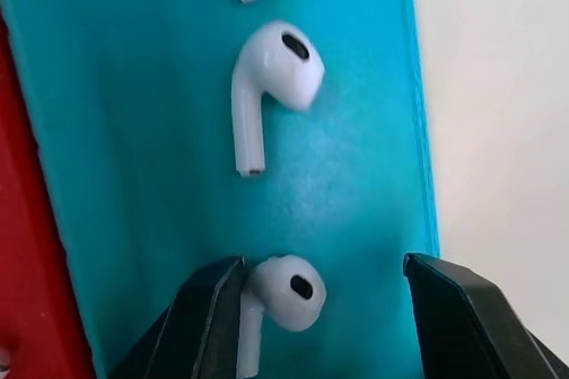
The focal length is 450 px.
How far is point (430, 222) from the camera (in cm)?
11.1
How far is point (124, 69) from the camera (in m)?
0.092
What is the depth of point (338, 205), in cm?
10.4
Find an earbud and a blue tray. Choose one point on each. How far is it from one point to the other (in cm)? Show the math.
Earbud: pixel (279, 63), depth ≈ 8.8 cm
Blue tray: pixel (124, 100), depth ≈ 9.3 cm
Gap in the image plane ≈ 3.3 cm
Depth gap = 9.3 − 8.8 = 0.5 cm
Total distance = √(gap in the image plane² + depth gap²) = √(3.3² + 0.5²) = 3.3 cm
